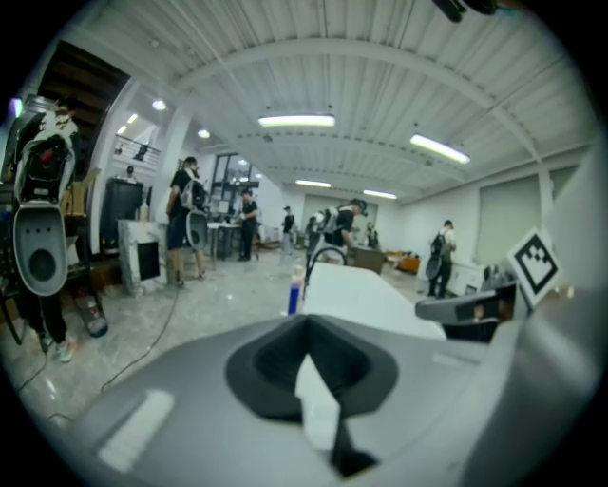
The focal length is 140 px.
can see the blue bottle: YES.
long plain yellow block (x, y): Not in this picture.
closer one (pixel x=294, y=169, pixel x=246, y=200): Pixel x=246, y=200.
